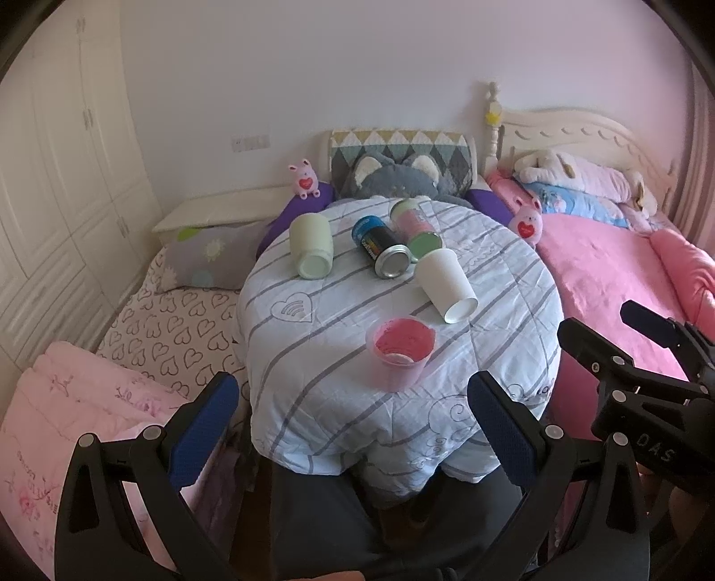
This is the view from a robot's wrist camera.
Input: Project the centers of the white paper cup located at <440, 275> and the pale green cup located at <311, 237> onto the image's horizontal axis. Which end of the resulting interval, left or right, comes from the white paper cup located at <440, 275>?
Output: right
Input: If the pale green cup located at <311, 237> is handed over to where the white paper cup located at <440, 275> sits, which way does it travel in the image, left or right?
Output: right
